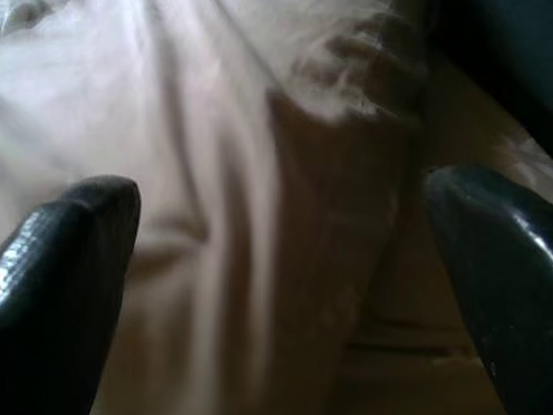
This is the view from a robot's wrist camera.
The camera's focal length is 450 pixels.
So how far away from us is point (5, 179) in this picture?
19.9 centimetres
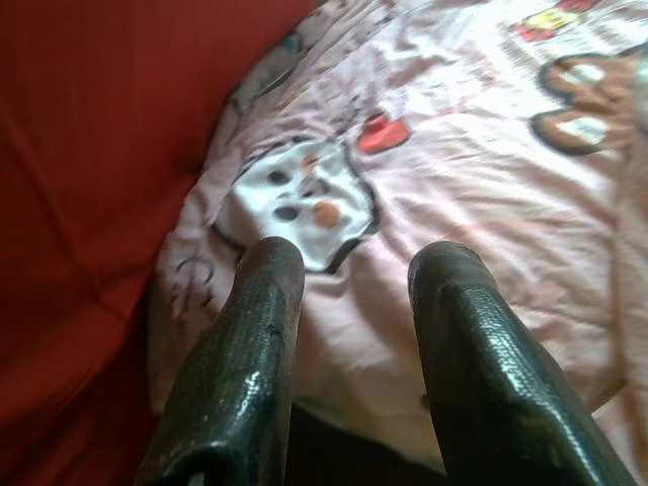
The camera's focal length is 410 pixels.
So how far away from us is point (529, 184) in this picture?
33.6 centimetres
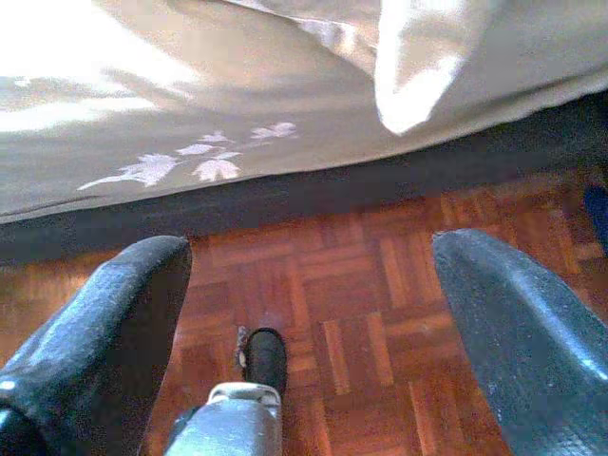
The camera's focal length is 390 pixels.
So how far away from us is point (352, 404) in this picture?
67.8 centimetres
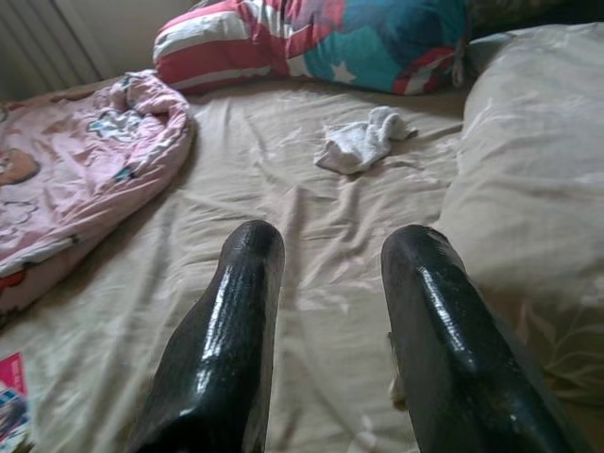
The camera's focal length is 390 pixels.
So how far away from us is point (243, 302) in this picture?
6.5 centimetres
